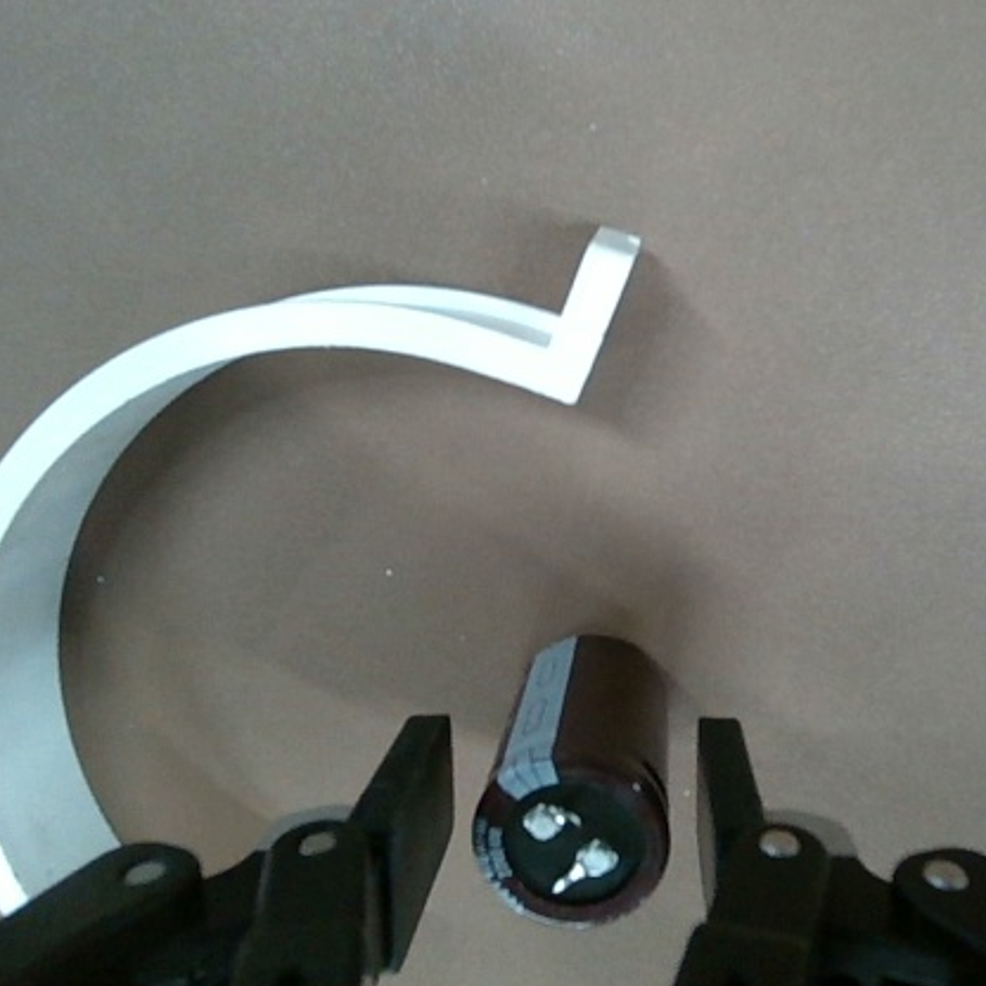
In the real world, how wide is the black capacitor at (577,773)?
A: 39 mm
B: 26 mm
B
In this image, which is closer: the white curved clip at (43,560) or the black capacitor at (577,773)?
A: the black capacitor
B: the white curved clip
A
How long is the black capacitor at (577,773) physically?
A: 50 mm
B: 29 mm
A
